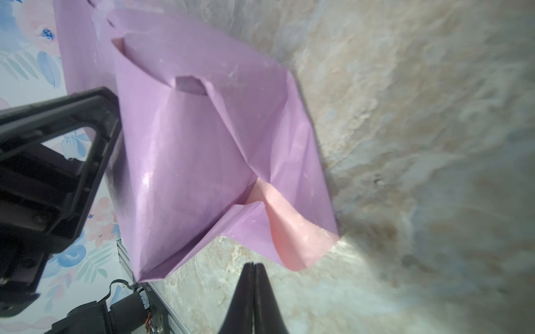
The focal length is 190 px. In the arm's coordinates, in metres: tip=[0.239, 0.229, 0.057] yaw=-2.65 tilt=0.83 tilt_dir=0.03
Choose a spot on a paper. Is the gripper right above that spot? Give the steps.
Paper: at (214, 169)
Spot straight below the gripper: (298, 240)
Error right in the image ≈ -0.023 m
Error up in the image ≈ 0.048 m
Image right, in the arm's axes = (cos(yaw), sin(yaw)) = (cos(-2.65), sin(-2.65)) = (-0.882, -0.472)
Image up, in the arm's axes = (-sin(yaw), cos(yaw)) = (0.472, -0.882)
Move = error right × image right + error up × image up = -0.023 × (-0.882, -0.472) + 0.048 × (0.472, -0.882) = (0.043, -0.031) m
New position = tip + move = (0.239, 0.229) + (0.043, -0.031) = (0.282, 0.198) m
Distance to move = √(0.043² + (-0.031)²) = 0.053 m
Lined up (within 0.02 m)? 0.053 ≥ 0.02, so no
